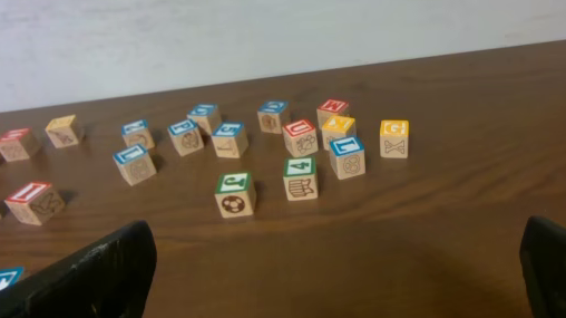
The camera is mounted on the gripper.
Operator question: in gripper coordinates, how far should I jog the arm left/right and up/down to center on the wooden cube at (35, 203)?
289 millimeters to the left, 144 millimeters down
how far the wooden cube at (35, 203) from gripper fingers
384 millimeters
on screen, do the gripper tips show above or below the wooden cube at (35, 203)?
below
